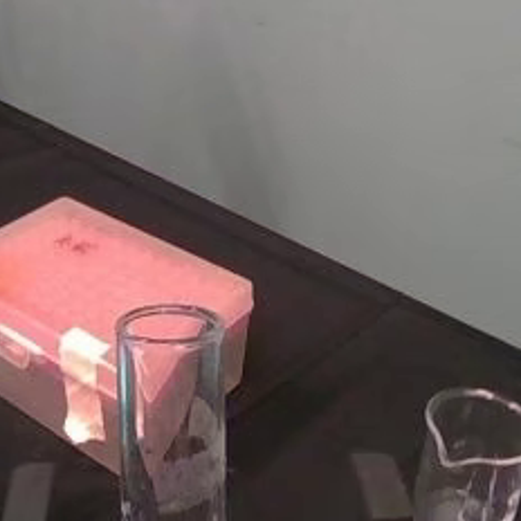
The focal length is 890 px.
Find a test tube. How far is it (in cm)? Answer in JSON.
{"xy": [171, 344], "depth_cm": 14.1}
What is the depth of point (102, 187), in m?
0.561
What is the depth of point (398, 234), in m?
0.806
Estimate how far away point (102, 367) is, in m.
0.327
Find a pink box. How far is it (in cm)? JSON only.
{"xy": [37, 295], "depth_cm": 36.8}
